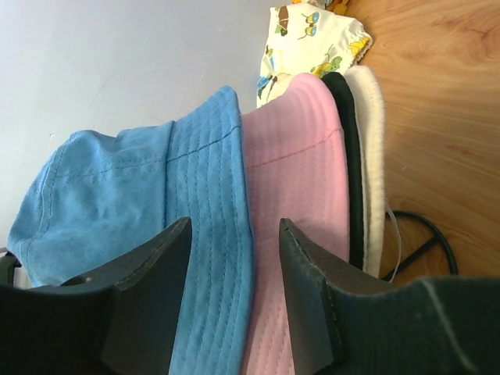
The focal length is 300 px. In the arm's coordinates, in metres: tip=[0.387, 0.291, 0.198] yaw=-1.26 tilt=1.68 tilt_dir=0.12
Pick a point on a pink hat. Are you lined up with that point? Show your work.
Pink hat: pixel (294, 148)
Spot straight below the gripper: (234, 225)
Error right in the picture ≈ 0.038 m
Error up in the picture ≈ 0.028 m
Picture right, in the arm's axes = (cos(yaw), sin(yaw)) = (cos(-1.26), sin(-1.26)) = (0.306, -0.952)
Picture up, in the arm's axes = (-sin(yaw), cos(yaw)) = (0.952, 0.306)
Move = error right × picture right + error up × picture up = 0.038 × (0.306, -0.952) + 0.028 × (0.952, 0.306) = (0.038, -0.028) m
Target = tip + move = (0.387, 0.291) + (0.038, -0.028) = (0.425, 0.263) m
Distance to move = √(0.038² + (-0.028)²) = 0.047 m
Lined up (within 0.02 m)? 0.047 ≥ 0.02, so no
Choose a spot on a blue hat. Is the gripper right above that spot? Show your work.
Blue hat: pixel (106, 193)
Spot straight below the gripper: (234, 225)
Error right in the picture ≈ -0.032 m
Error up in the picture ≈ 0.022 m
Picture right, in the arm's axes = (cos(yaw), sin(yaw)) = (cos(-1.26), sin(-1.26)) = (0.306, -0.952)
Picture up, in the arm's axes = (-sin(yaw), cos(yaw)) = (0.952, 0.306)
Move = error right × picture right + error up × picture up = -0.032 × (0.306, -0.952) + 0.022 × (0.952, 0.306) = (0.011, 0.037) m
Target = tip + move = (0.387, 0.291) + (0.011, 0.037) = (0.398, 0.328) m
Distance to move = √(0.011² + 0.037²) = 0.039 m
Lined up (within 0.02 m)? 0.039 ≥ 0.02, so no
